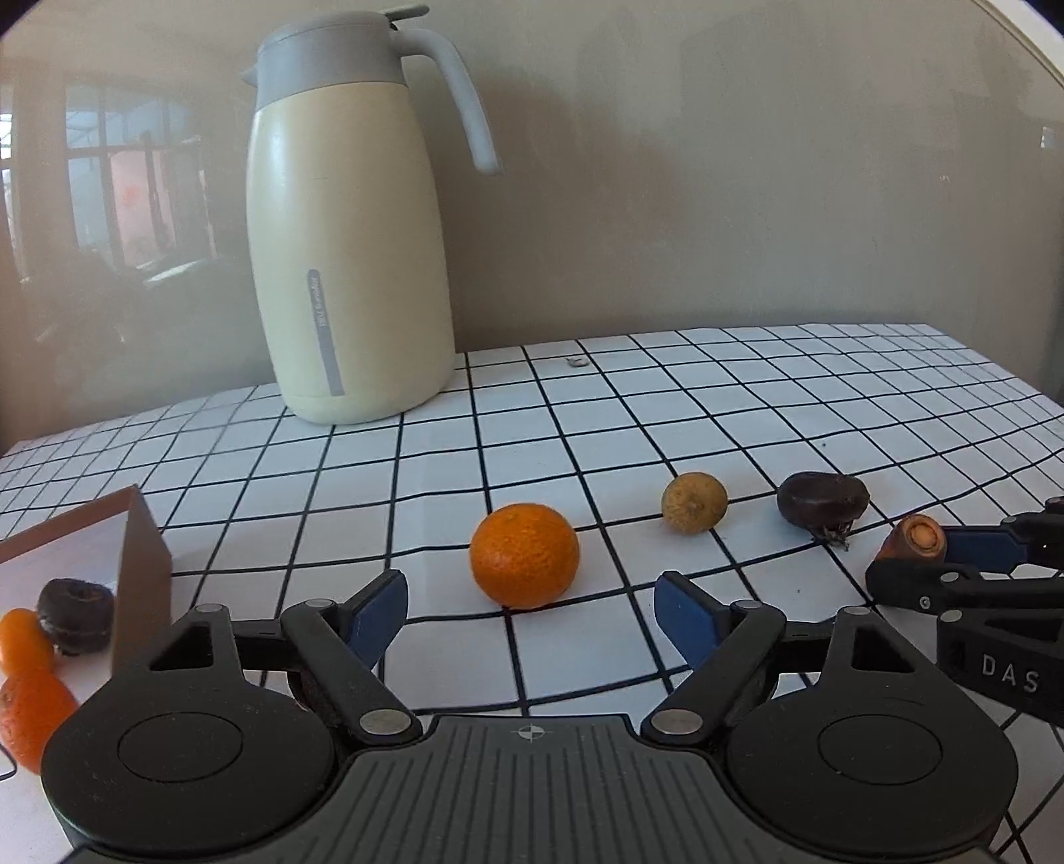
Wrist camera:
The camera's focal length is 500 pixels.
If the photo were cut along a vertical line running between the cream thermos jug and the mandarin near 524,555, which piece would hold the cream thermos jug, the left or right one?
left
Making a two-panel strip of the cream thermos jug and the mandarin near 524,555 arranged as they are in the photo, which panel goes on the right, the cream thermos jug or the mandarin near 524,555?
the mandarin
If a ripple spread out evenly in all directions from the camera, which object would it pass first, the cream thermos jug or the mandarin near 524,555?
the mandarin
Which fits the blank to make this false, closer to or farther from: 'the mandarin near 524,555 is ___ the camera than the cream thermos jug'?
farther from
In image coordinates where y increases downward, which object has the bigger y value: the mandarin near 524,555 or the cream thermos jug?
the mandarin
